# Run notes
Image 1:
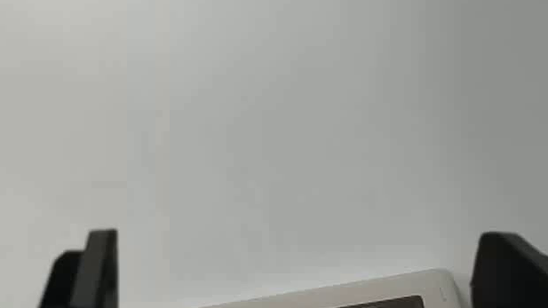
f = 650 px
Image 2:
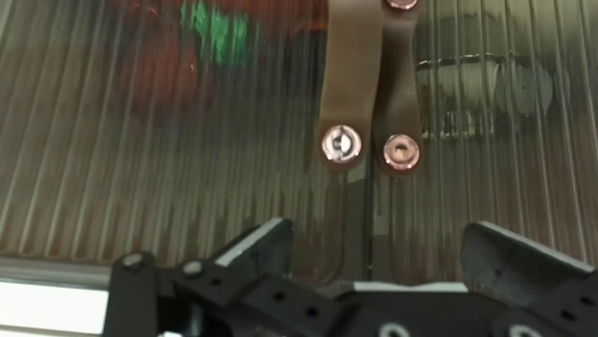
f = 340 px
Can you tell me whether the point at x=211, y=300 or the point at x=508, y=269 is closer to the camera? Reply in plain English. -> Between the point at x=211, y=300 and the point at x=508, y=269, the one that comes first in depth is the point at x=211, y=300.
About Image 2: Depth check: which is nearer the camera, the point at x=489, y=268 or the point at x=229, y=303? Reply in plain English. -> From the camera's viewpoint, the closer of the point at x=489, y=268 and the point at x=229, y=303 is the point at x=229, y=303.
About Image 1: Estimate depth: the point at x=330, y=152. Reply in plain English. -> The camera sees the point at x=330, y=152 at a depth of 0.828 m.
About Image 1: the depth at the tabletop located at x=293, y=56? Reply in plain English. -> The depth of the tabletop located at x=293, y=56 is 0.776 m.
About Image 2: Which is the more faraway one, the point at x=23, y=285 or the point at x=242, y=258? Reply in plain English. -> Looking at the point at x=23, y=285 and the point at x=242, y=258, the one further back is the point at x=23, y=285.
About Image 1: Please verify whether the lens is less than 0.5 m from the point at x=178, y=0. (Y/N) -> N
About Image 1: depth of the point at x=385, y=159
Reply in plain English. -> The distance from the camera to the point at x=385, y=159 comes out to 0.829 m.
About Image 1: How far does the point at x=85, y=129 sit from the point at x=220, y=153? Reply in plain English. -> Between the point at x=220, y=153 and the point at x=85, y=129, the distance is 0.179 m.
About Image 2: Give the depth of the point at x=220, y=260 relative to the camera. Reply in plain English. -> The point at x=220, y=260 appears at a camera distance of 0.114 m.
